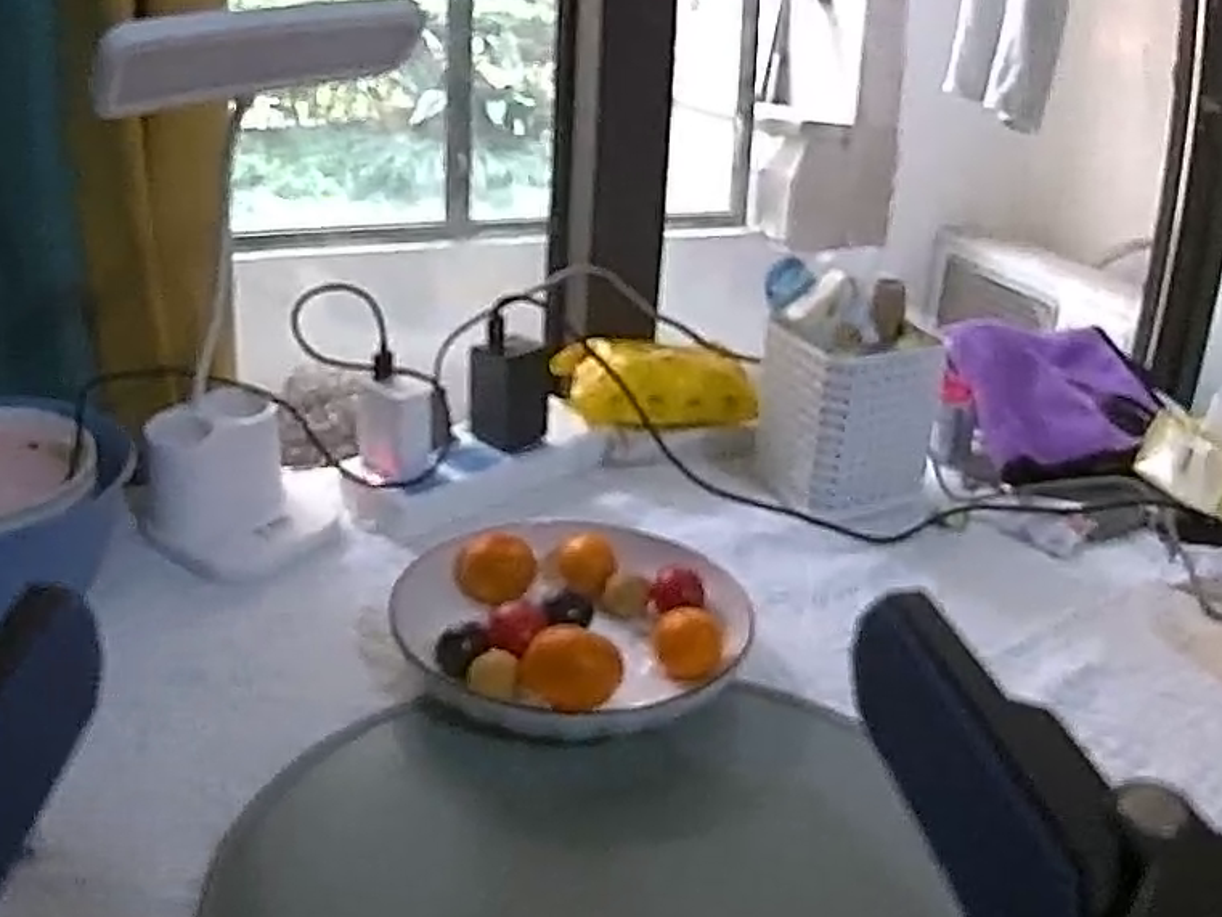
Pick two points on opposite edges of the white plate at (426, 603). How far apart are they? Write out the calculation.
Physical span ~ 17.4 cm
Edge pixels: (394, 631), (752, 631)
Apparent span = 752 - 394 = 358 px
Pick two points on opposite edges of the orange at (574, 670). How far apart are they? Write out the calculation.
Physical span ~ 4.3 cm
Edge pixels: (528, 647), (616, 691)
Apparent span = sqrt((616 - 528)**2 + (691 - 647)**2) = 98 px
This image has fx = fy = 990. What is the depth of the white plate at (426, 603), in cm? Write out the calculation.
Distance = focal length * physical span / apparent span = 990 * 17.4 / 358 = 48.1 cm
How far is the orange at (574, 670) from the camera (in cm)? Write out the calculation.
Distance = focal length * physical span / apparent span = 990 * 4.3 / 98 = 43.4 cm
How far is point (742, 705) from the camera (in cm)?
43.3
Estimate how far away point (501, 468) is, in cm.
62.2
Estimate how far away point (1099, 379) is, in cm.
67.9
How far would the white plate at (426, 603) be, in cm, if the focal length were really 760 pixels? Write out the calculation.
Distance = focal length * physical span / apparent span = 760 * 17.4 / 358 = 36.9 cm
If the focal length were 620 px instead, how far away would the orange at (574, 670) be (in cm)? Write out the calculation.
Distance = focal length * physical span / apparent span = 620 * 4.3 / 98 = 27.2 cm
